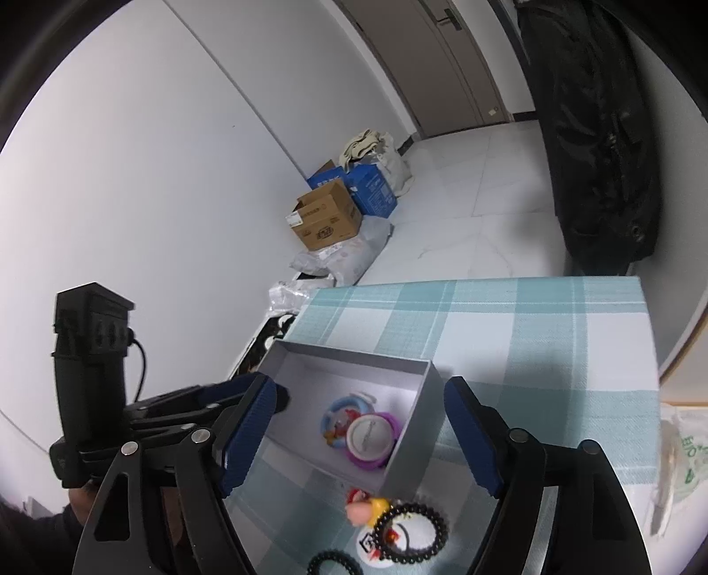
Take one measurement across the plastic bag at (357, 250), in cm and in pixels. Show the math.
Real size ≈ 39.8 cm
Edges: (315, 275), (390, 231)
Apparent size = sqrt((390 - 315)^2 + (275 - 231)^2) = 87 px
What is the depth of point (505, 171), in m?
1.16
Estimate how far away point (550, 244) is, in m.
0.75
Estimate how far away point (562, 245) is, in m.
0.72
